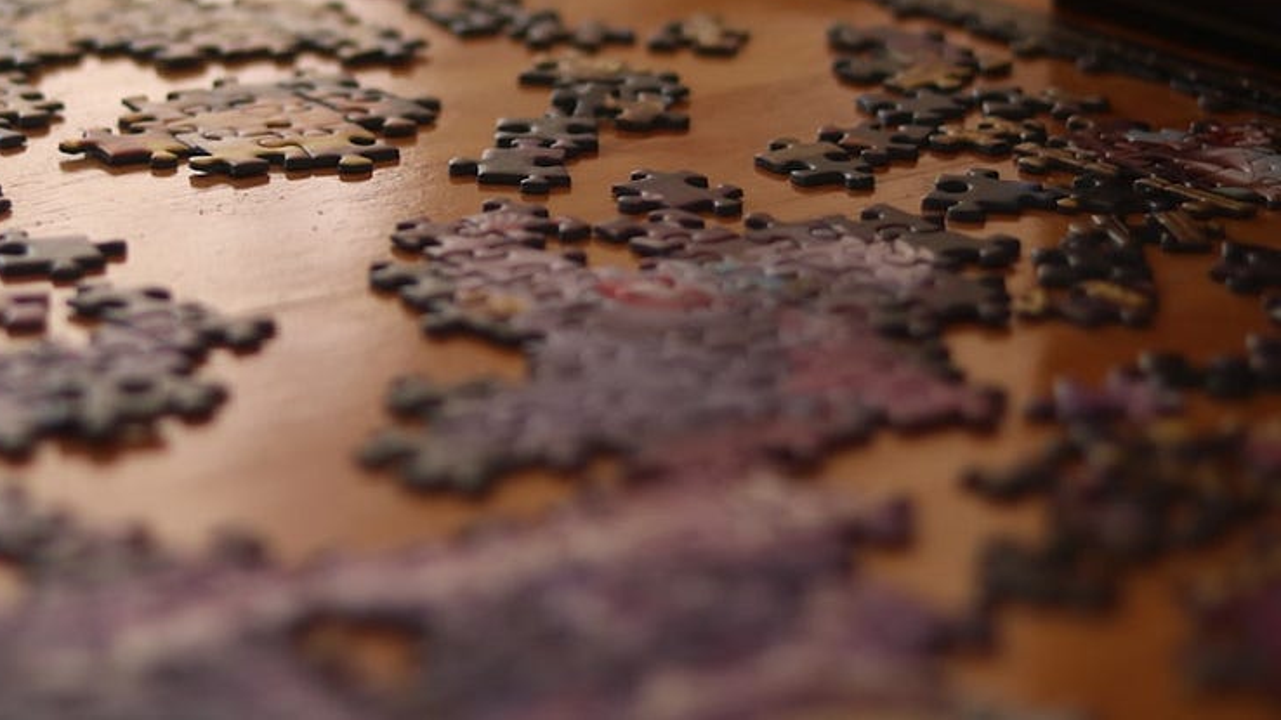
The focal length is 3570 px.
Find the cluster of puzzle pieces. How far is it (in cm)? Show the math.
Position in the image: (681, 340)
Edge pixels: (393, 394), (1005, 314)
Apparent span = sqrt((1005 - 393)^2 + (394 - 314)^2) = 617 px
Actual span ≈ 9.8 cm
Distance from the camera = focal length * actual span / apparent span = 3570 * 9.8 / 617 = 56.7 cm
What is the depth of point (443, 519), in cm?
51.9
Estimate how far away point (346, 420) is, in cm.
54.9
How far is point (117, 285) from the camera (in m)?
0.595
